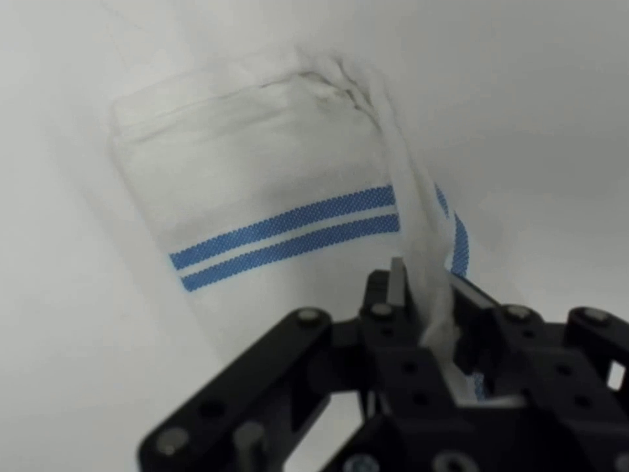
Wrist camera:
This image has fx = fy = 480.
* **the white towel seen at <270, 157> observed depth (inches):** 9.0
* **the spot at <552, 189> z distance from camera (inches):** 9.2
* **depth reading for the spot at <219, 152> (inches):** 9.3
* **depth at the spot at <542, 311> (inches):** 10.1
* **the spot at <235, 74> depth estimate (inches):** 9.1
